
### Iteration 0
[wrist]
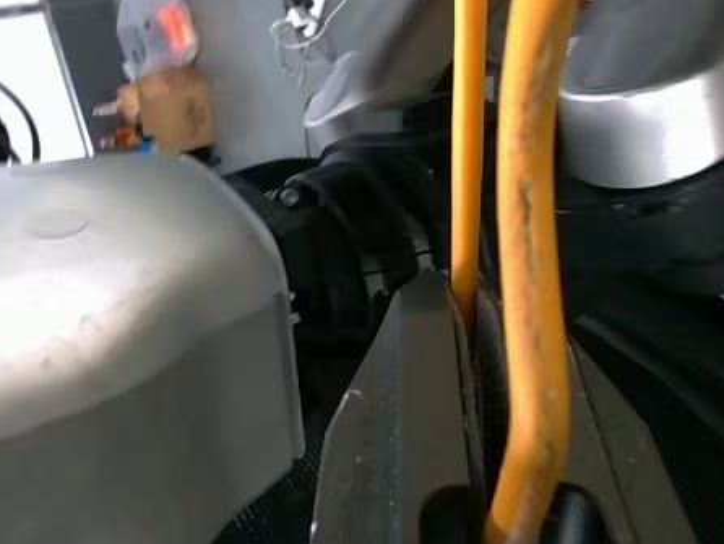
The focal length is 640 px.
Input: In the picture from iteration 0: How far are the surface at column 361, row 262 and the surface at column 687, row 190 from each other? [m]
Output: 0.127 meters.
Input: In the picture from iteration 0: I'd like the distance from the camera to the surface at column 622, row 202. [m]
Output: 0.246 meters.

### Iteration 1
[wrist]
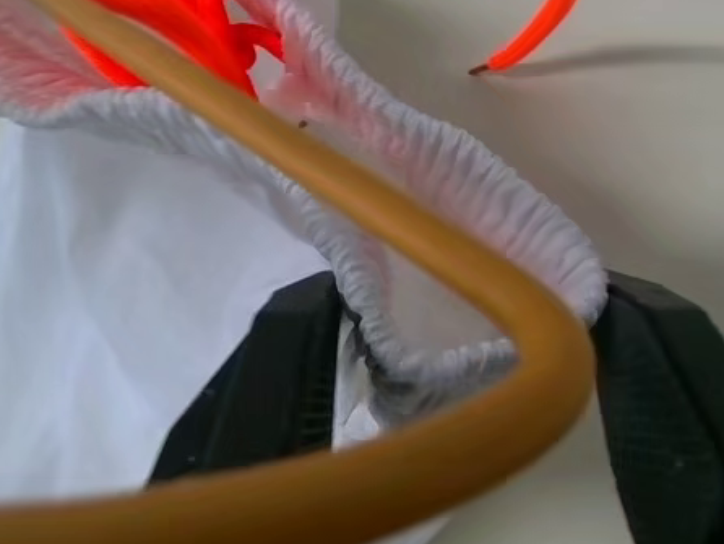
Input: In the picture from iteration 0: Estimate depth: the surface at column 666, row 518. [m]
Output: 0.059 meters.
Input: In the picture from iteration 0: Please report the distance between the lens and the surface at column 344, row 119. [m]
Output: 0.412 meters.
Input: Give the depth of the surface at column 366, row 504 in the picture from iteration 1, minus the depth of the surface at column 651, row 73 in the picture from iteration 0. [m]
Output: -0.154 meters.
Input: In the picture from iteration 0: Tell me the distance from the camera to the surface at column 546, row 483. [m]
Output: 0.061 meters.
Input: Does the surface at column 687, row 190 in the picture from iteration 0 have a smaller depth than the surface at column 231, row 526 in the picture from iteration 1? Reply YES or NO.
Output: NO.
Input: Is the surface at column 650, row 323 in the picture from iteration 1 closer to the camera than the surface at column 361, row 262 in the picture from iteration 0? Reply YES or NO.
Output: YES.
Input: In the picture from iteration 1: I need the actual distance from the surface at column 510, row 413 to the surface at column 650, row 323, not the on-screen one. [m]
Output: 0.019 meters.
